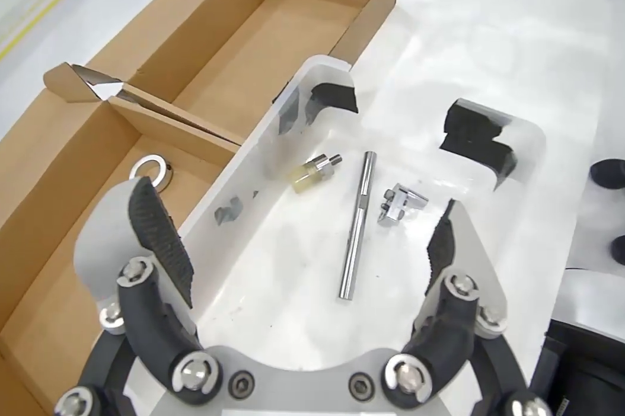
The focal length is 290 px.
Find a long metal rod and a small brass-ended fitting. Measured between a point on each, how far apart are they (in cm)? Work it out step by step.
Long metal rod: at (359, 223), depth ≈ 27.7 cm
Small brass-ended fitting: at (316, 169), depth ≈ 29.2 cm
Offset across the image ≈ 6.7 cm
Depth offset = 29.2 - 27.7 = 1.5 cm
Distance = √(offset across the image² + depth offset²) = √(6.7² + 1.5²) = 6.9 cm
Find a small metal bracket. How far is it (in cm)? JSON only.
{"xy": [401, 208], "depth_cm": 25.8}
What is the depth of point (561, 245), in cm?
24.4
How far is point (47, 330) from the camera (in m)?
0.286
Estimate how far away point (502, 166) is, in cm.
22.9
